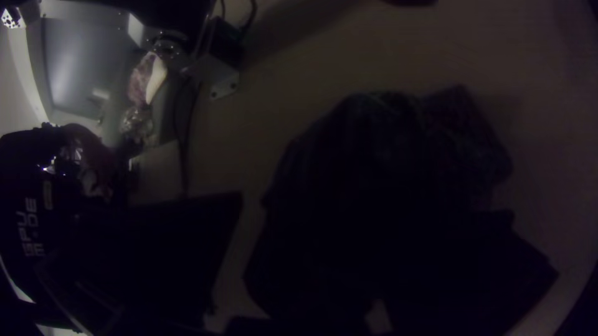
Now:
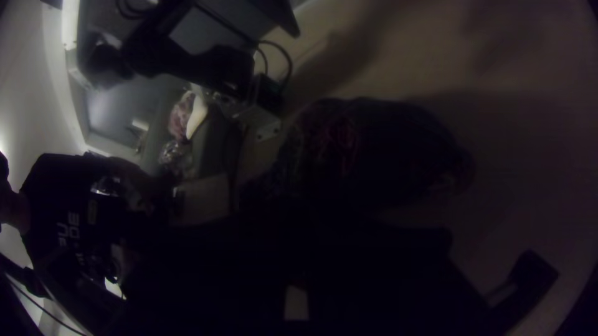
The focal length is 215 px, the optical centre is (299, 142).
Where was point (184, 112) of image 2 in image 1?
[143, 75]
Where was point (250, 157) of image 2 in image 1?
[203, 119]
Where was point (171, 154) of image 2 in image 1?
[131, 122]
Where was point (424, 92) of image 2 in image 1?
[424, 44]
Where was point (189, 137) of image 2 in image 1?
[148, 102]
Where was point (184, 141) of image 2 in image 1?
[143, 107]
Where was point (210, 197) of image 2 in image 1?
[163, 168]
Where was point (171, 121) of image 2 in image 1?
[131, 86]
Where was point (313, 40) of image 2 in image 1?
out of view
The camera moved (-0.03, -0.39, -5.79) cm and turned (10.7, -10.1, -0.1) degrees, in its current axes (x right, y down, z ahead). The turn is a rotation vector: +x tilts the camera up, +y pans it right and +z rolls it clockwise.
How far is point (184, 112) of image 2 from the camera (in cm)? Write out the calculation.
Match in image 1: (143, 75)
Lens distortion: too large to triangulate
Depth ≈ 177.5 cm
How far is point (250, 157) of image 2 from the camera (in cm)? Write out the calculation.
Match in image 1: (203, 119)
Lens distortion: too large to triangulate
Depth ≈ 36.0 cm
